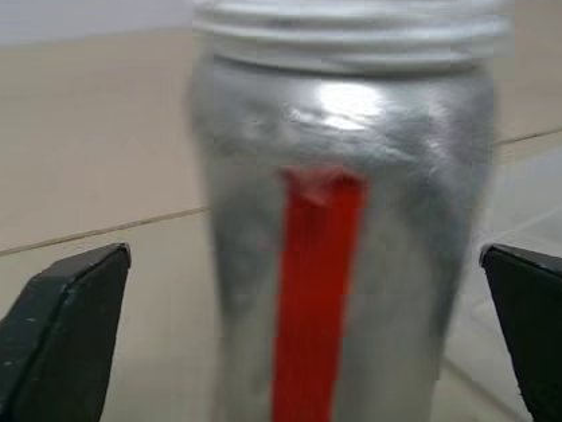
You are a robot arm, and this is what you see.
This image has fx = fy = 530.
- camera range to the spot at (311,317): 2.9 inches
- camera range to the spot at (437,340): 4.0 inches
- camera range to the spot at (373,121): 2.7 inches
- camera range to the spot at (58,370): 2.5 inches
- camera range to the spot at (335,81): 2.8 inches
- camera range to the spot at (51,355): 2.5 inches
